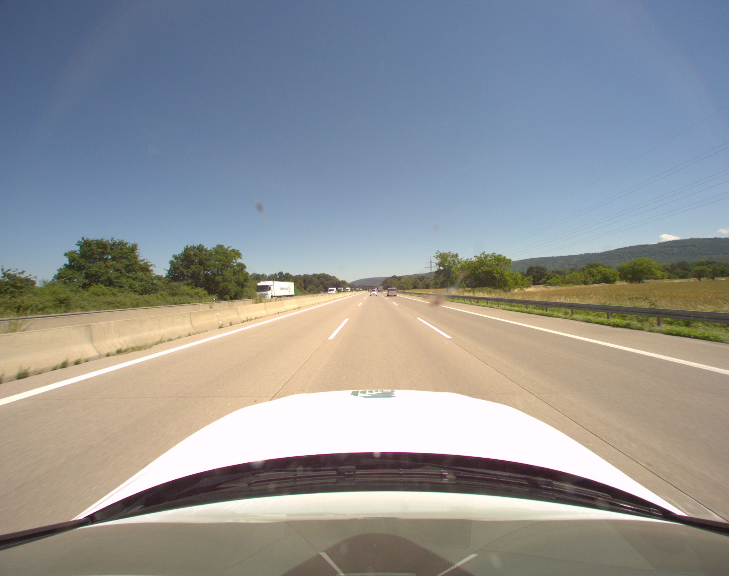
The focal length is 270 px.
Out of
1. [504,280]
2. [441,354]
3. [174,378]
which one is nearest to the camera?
[174,378]

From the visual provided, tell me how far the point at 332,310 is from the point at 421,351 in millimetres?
15023

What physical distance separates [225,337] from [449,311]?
13231 millimetres

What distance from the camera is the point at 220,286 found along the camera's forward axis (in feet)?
181

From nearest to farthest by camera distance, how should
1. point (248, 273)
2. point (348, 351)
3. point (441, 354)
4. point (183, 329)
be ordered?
point (441, 354), point (348, 351), point (183, 329), point (248, 273)

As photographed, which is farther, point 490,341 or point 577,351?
point 490,341

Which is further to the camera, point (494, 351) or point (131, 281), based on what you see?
point (131, 281)

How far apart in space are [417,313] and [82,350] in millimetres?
14589

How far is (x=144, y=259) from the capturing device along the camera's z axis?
44.8 meters

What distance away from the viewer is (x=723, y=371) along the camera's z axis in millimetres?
4707

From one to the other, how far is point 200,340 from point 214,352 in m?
2.21

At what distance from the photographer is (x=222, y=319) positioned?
12.2 meters

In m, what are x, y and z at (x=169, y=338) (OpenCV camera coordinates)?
(-6.40, 1.63, 8.72)

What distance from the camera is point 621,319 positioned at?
12382 millimetres

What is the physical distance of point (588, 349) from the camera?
258 inches

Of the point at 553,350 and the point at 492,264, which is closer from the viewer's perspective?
the point at 553,350

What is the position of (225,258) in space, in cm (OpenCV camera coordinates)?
(-3169, -610, 6014)

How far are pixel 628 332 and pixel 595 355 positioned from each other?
4497 mm

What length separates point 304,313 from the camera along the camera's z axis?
18.2 meters

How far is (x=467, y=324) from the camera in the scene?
1135 cm

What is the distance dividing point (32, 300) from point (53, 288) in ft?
12.8

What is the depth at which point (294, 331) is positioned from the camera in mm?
10203

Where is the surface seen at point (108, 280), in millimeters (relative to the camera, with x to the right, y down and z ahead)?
(-35636, -814, 37267)
